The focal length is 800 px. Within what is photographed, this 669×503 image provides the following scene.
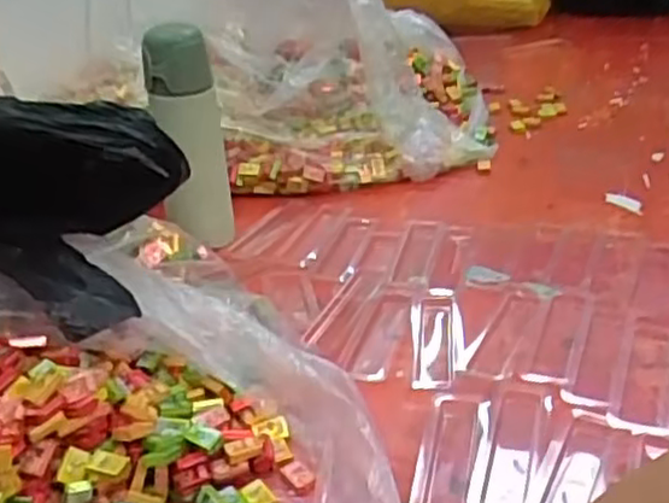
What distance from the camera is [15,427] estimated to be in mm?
534

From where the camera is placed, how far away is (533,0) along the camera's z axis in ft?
5.095

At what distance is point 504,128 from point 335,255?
393 millimetres

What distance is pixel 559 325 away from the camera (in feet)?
2.328

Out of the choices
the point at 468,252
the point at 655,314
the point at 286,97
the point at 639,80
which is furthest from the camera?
the point at 639,80

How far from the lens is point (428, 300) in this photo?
2.466ft

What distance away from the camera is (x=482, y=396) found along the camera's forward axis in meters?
0.628

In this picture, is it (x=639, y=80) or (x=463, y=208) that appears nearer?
(x=463, y=208)

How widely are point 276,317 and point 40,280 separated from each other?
0.693 feet

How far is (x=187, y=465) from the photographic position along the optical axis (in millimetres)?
576

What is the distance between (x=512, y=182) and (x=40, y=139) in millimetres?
561

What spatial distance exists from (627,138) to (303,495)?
2.397 ft

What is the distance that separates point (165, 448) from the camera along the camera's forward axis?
56.9cm

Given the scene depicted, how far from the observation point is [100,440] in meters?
0.571

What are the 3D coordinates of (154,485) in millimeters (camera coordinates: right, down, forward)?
(-121, 159, 556)

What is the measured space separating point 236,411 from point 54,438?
5.29 inches

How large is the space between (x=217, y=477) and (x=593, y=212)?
0.533 metres

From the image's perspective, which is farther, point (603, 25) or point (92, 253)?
point (603, 25)

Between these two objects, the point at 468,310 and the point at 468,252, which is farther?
the point at 468,252

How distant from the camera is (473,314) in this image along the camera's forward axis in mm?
730

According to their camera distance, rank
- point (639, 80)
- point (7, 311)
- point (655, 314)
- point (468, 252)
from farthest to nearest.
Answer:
point (639, 80) → point (468, 252) → point (655, 314) → point (7, 311)

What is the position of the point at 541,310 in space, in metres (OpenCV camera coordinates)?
(0.194, 0.055, 0.733)

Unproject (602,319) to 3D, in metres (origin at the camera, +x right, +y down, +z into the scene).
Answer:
(0.243, 0.061, 0.708)
